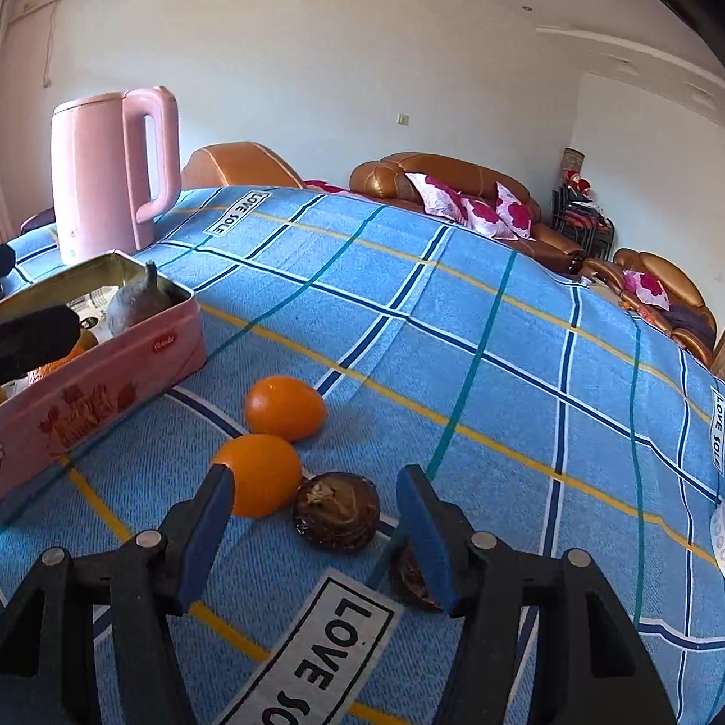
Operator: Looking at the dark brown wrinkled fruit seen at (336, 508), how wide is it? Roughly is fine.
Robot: 3 centimetres
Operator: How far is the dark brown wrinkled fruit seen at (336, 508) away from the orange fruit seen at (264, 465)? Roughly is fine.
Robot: 3 centimetres
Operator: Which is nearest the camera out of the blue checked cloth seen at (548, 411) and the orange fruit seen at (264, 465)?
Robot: the orange fruit
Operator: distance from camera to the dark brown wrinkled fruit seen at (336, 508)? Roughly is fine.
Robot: 13 centimetres
